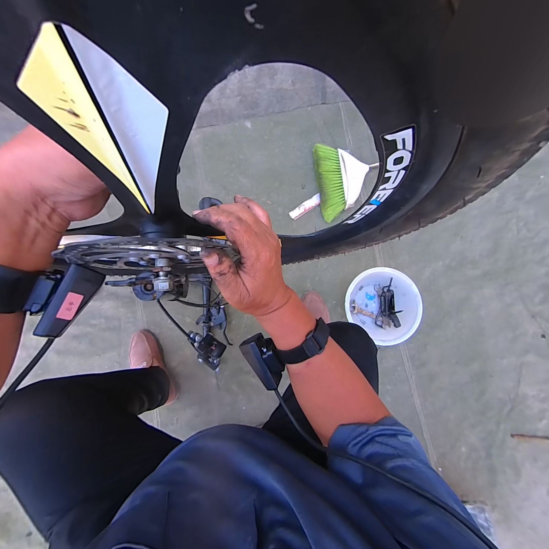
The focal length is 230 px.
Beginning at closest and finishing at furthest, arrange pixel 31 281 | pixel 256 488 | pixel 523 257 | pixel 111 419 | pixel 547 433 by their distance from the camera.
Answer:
pixel 31 281, pixel 256 488, pixel 111 419, pixel 547 433, pixel 523 257

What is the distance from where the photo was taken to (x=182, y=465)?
29.9 cm

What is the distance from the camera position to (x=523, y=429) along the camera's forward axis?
74.8cm

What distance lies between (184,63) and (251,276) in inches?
6.72

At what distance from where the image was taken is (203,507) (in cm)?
22.2

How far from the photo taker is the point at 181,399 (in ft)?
2.60

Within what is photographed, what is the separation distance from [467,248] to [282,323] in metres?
0.93

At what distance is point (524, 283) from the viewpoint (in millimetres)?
811

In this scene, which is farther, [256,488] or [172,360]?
[172,360]

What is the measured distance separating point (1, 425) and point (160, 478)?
260mm

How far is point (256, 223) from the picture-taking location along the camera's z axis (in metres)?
0.24

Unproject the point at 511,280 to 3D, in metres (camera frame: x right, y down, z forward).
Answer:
(0.839, 0.023, 0.825)

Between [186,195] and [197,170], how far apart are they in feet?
0.34

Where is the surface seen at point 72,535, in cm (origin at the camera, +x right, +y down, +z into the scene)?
(-27.3, 35.3, 31.5)

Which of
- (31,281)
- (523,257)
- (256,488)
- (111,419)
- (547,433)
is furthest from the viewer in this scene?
(523,257)

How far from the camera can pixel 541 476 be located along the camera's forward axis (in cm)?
73.4

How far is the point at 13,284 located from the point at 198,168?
2.684ft

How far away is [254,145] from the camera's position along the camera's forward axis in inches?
35.37

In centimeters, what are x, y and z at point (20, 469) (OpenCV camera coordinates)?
(-37.0, 28.4, 34.0)

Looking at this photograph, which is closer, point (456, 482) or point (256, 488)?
point (256, 488)

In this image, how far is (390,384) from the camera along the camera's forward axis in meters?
0.78

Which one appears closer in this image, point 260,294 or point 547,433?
point 260,294

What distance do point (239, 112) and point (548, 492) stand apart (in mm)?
1656
